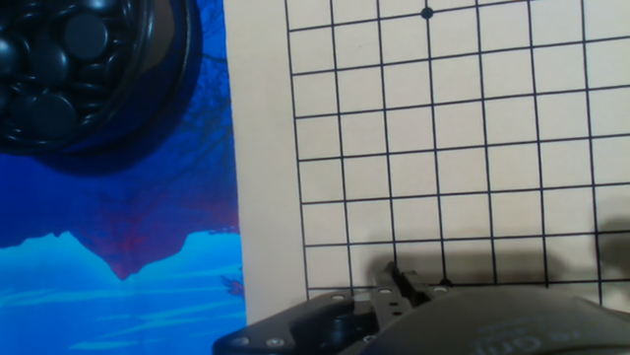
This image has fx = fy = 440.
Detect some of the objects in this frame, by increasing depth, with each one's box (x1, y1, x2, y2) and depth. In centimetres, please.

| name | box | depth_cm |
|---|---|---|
| black bowl | [0, 0, 202, 155] | 20.4 |
| white go board | [225, 0, 630, 321] | 22.1 |

